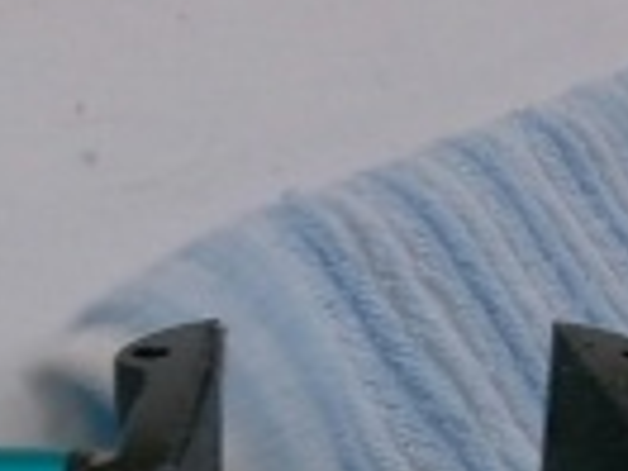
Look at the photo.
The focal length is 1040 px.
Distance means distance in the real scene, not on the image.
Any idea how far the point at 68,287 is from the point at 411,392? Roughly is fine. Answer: 5 centimetres
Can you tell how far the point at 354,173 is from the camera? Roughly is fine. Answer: 19 centimetres
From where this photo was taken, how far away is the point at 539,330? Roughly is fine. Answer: 17 centimetres
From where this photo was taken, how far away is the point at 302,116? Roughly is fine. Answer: 20 centimetres
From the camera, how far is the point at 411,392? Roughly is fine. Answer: 15 centimetres
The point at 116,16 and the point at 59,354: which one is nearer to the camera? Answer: the point at 59,354
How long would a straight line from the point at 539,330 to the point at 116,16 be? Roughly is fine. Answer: 10 centimetres
